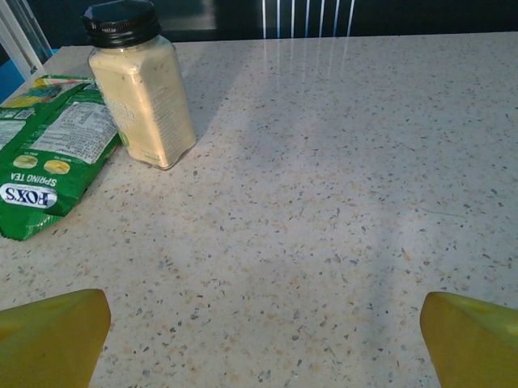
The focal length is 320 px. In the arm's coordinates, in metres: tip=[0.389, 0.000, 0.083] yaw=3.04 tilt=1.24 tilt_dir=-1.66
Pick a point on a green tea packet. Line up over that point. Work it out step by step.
Green tea packet: at (49, 153)
Where the gripper would land: (266, 377)
Gap right in the picture ≈ -0.160 m
Gap up in the picture ≈ 0.138 m
Picture right, in the arm's axes = (cos(yaw), sin(yaw)) = (cos(3.04), sin(3.04)) = (-0.995, 0.101)
Picture up, in the arm's axes = (-sin(yaw), cos(yaw)) = (-0.101, -0.995)
Move = gap right × picture right + gap up × picture up = -0.160 × (-0.995, 0.101) + 0.138 × (-0.101, -0.995) = (0.145, -0.153) m
Goal = tip + move = (0.389, 0.000) + (0.145, -0.153) = (0.534, -0.153) m
Length of the move = √(0.145² + (-0.153)²) = 0.211 m
Already lined up (within 0.02 m)? 0.211 ≥ 0.02, so no
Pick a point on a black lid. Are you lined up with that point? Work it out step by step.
Black lid: at (122, 25)
Where the gripper would land: (266, 377)
Gap right in the picture ≈ -0.078 m
Gap up in the picture ≈ 0.146 m
Picture right, in the arm's axes = (cos(yaw), sin(yaw)) = (cos(3.04), sin(3.04)) = (-0.995, 0.101)
Picture up, in the arm's axes = (-sin(yaw), cos(yaw)) = (-0.101, -0.995)
Move = gap right × picture right + gap up × picture up = -0.078 × (-0.995, 0.101) + 0.146 × (-0.101, -0.995) = (0.063, -0.153) m
Goal = tip + move = (0.389, 0.000) + (0.063, -0.153) = (0.452, -0.153) m
Length of the move = √(0.063² + (-0.153)²) = 0.165 m
Lined up (within 0.02 m)? 0.165 ≥ 0.02, so no
